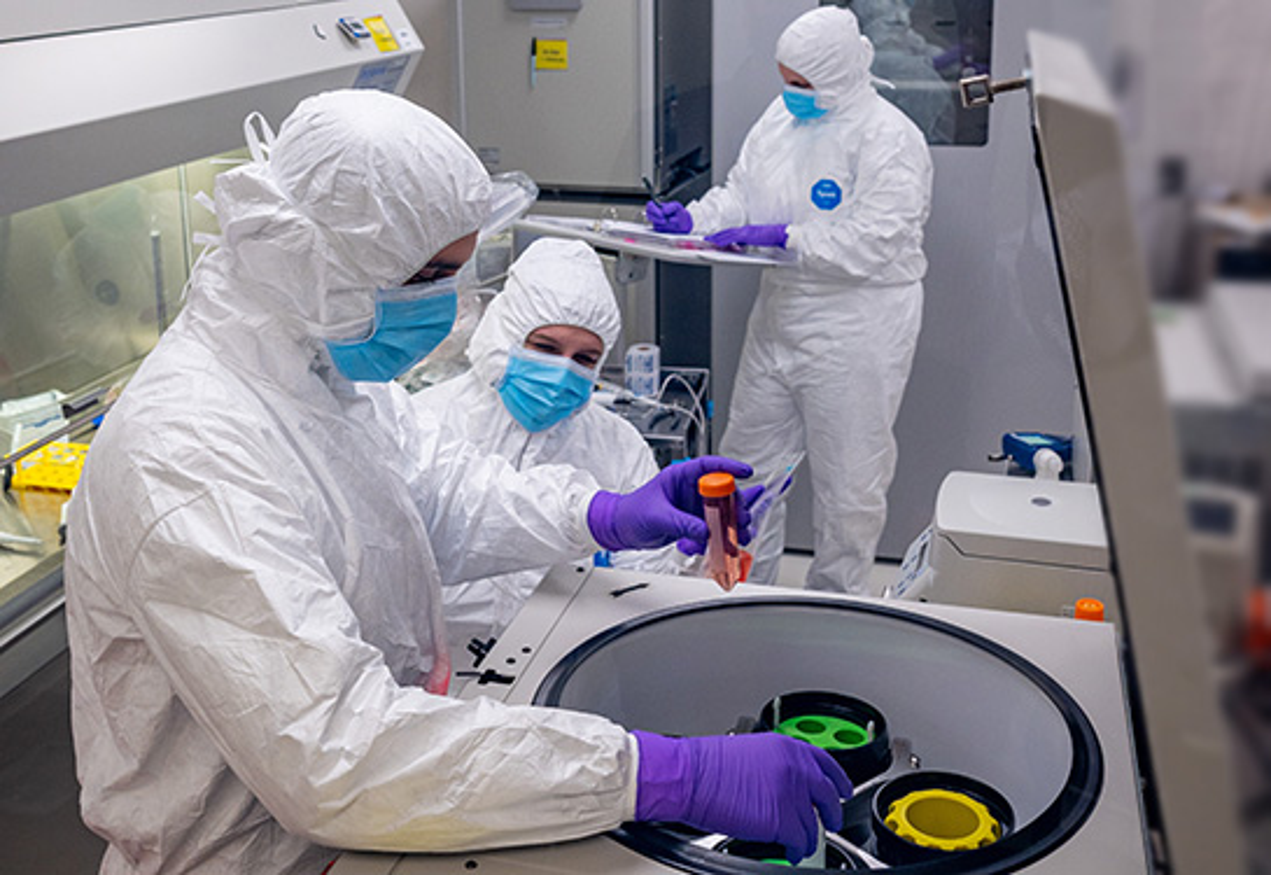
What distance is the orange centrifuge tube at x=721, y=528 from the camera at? ~5.9 feet
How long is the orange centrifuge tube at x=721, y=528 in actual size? ~0.4 feet
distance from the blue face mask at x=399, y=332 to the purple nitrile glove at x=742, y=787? ~1.7 feet
